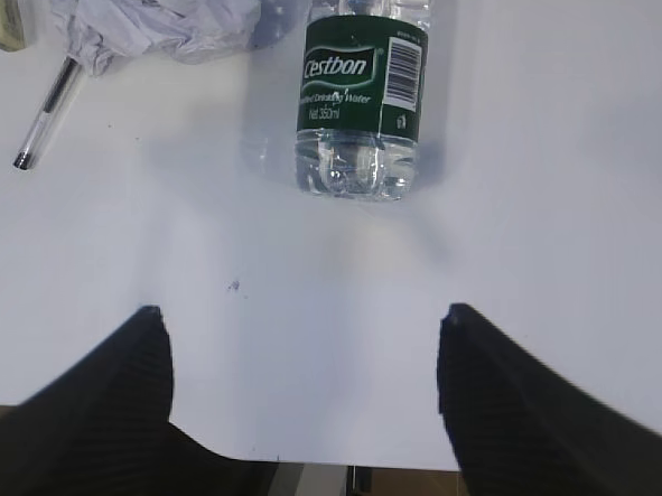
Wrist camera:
Along the gripper's pointing direction, how far is the fingertip plane from the bottle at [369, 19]? Use inches.

6.5

Which way must you shift to be aligned with the paper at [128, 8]: left or right?

left

left/right distance from the fingertips to the pen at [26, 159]
Use inches. Count right as positive.

-6.3

Left of the end effector or right of it, where's the bottle?

right

How much up-down offset separates the paper from the TCP's approach line in the tool frame? Use inches. Use signs: + is up.

1.9

Along the gripper's pointing direction, how far is the fingertip plane from the paper? Use inches.

7.7

